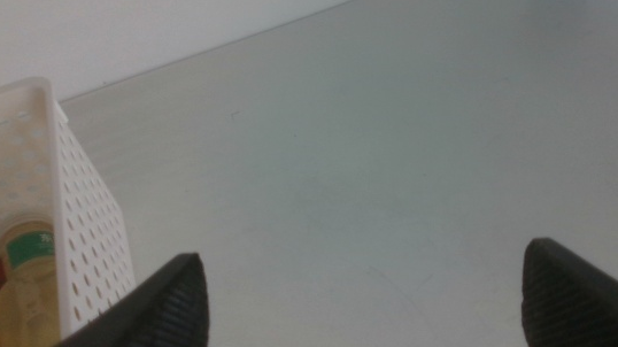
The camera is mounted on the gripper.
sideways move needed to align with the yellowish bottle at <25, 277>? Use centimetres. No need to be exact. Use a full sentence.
The left/right gap between the gripper fingers and the yellowish bottle at <25, 277> measures 23 centimetres to the left.

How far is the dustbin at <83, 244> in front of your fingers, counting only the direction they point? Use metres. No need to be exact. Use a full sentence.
Counting only the direction the gripper points, the dustbin at <83, 244> is ahead of the jaw tips by 0.19 metres.

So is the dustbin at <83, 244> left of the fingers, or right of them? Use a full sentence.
Relative to the end effector, the dustbin at <83, 244> falls on the left.

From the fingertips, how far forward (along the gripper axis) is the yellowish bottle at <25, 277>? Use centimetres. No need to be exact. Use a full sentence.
Measured along the approach axis, the fingertips are short of the yellowish bottle at <25, 277> by 21 centimetres.

